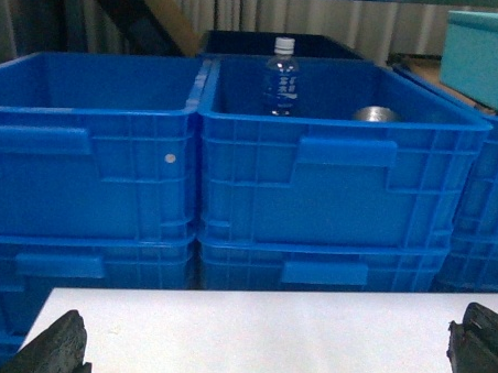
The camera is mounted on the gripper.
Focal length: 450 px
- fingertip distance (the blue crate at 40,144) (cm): 42.2
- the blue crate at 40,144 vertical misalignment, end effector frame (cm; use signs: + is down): 8.7
